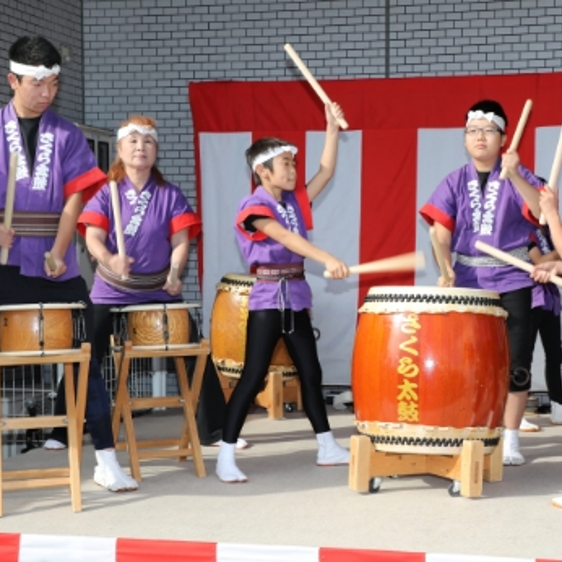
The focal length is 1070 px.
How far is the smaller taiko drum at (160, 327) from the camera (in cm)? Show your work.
Endpoints: (118, 327), (197, 325)
Physical size ≈ 27.9 cm
Size in pixels = √((197 - 118)² + (327 - 325)²) = 79 px
Depth = focal length × physical size / size in pixels = 1070 × 27.9 / 79 = 377.9 cm
